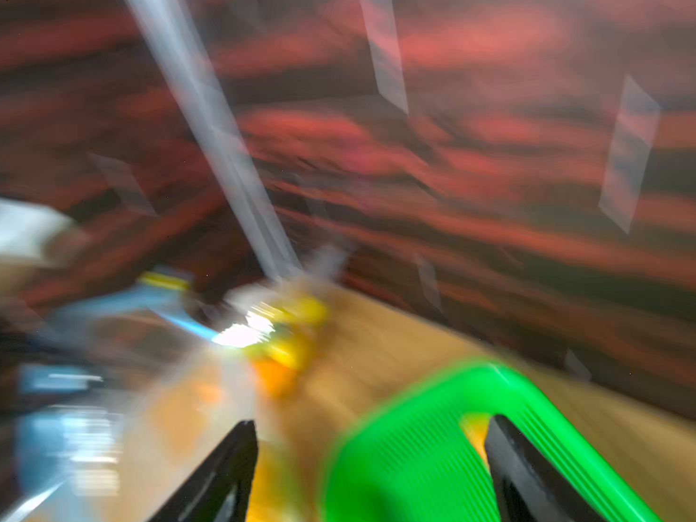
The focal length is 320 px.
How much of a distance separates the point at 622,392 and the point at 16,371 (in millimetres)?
611

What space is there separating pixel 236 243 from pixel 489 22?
2.224 feet

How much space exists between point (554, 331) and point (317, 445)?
1.220 feet

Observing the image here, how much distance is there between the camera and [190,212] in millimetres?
697

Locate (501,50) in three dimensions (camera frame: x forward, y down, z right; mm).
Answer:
(270, -174, 135)

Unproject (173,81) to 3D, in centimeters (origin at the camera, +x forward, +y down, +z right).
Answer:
(61.9, -32.2, -33.4)

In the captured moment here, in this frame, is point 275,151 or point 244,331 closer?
point 244,331

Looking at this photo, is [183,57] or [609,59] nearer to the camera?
[609,59]

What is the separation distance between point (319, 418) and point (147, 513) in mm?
249

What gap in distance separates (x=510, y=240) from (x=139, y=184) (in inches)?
25.64

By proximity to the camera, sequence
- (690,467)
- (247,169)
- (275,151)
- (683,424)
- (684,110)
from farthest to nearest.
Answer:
(247,169)
(275,151)
(683,424)
(690,467)
(684,110)

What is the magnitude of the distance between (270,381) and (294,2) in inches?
19.50

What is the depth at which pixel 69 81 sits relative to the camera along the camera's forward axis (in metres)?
0.520

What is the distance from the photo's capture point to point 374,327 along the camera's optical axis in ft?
2.010

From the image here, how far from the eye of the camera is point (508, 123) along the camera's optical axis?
303 millimetres

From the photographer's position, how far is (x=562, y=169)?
300 millimetres

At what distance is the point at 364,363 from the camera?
0.560 m

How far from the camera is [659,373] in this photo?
36.0 cm

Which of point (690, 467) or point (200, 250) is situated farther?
point (200, 250)

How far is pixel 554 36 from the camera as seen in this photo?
245 mm

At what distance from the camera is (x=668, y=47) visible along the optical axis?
21.1cm

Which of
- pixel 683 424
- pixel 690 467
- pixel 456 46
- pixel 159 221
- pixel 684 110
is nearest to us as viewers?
pixel 684 110

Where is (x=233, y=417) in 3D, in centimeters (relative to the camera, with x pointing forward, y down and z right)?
(46.0, 20.5, -16.0)
